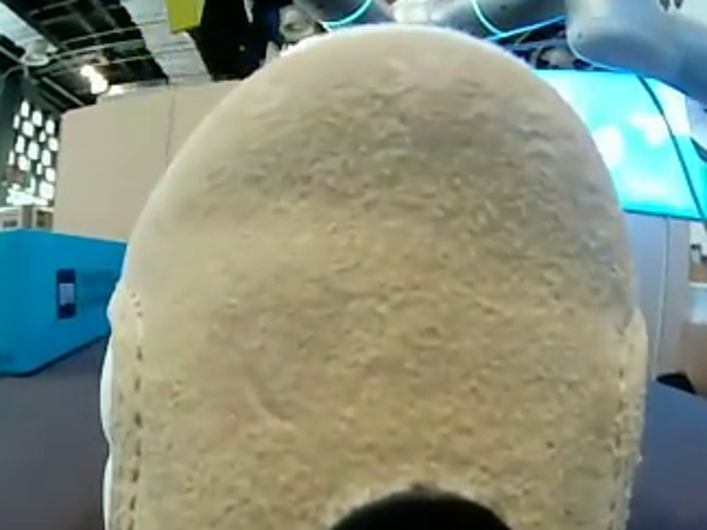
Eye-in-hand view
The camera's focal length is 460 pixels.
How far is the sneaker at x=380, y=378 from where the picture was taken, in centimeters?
5.3
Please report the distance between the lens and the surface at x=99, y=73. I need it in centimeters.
539.7
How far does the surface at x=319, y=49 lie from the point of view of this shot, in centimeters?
5.9
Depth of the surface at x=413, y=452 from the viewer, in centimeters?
5.0
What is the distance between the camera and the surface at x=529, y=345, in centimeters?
5.4
